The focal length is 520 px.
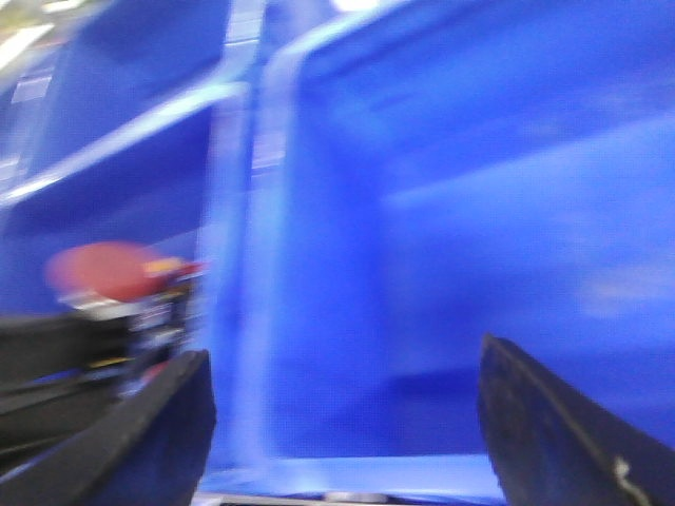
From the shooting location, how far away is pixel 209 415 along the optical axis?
0.370 ft

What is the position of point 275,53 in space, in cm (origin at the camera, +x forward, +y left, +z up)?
(48.2, 5.4, 17.4)

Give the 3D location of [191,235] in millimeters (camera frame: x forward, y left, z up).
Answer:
(686, 188, 7)

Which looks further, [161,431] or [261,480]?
[261,480]

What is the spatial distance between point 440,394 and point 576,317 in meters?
0.115

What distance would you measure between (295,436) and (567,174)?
0.956ft

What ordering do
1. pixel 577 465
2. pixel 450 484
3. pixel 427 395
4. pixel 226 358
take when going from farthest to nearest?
pixel 427 395 → pixel 226 358 → pixel 450 484 → pixel 577 465

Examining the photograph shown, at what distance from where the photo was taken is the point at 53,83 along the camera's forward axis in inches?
30.22

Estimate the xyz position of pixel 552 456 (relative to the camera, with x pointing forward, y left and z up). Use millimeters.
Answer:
(82, -34, -34)

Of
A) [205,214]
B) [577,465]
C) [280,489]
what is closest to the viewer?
[577,465]

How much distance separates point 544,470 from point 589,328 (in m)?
0.317

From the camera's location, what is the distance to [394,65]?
16.48 inches

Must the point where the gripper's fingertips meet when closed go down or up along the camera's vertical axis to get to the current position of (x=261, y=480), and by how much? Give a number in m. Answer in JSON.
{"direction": "down", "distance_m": 0.090}

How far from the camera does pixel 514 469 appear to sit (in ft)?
0.321

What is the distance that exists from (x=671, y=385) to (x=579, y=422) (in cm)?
30.7

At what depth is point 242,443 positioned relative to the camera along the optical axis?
289 millimetres

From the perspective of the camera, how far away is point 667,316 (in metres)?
0.342

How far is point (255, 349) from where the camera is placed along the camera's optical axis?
0.310m

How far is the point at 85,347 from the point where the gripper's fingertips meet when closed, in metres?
0.169

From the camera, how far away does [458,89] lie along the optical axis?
437 mm

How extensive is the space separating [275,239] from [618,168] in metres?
0.268

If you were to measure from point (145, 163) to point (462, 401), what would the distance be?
405mm

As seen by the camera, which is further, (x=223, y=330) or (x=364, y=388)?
(x=364, y=388)

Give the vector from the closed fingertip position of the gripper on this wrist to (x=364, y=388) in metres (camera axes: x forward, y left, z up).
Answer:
(0.270, -0.020, -0.078)

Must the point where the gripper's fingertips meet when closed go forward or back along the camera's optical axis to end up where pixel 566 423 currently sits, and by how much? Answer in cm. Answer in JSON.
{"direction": "back", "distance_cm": 3.8}

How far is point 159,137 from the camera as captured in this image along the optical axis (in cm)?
52.7
